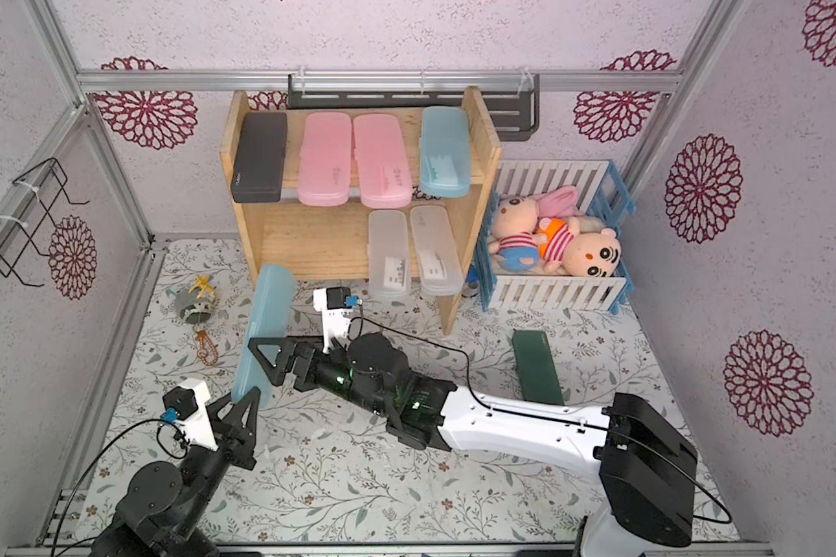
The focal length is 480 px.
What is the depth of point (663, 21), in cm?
89.4
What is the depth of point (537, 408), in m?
0.52
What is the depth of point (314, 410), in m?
0.94
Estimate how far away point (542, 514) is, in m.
0.82
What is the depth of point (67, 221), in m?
0.95
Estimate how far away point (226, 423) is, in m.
0.63
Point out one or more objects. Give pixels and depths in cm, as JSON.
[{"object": "orange striped plush doll", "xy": [581, 245], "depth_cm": 102.7}, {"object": "small toy with yellow star", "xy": [198, 305], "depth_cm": 102.7}, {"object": "pink plush doll", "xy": [518, 220], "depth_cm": 106.4}, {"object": "blue white toy crib", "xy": [602, 193], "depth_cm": 116.6}]
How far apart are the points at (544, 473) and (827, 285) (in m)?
0.51
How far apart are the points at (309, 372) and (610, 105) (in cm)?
87.4
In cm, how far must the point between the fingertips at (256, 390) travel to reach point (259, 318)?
10.5
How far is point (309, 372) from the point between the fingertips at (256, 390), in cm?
10.9
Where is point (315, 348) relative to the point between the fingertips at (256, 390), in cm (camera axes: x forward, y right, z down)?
-7.0, 9.1, -7.2
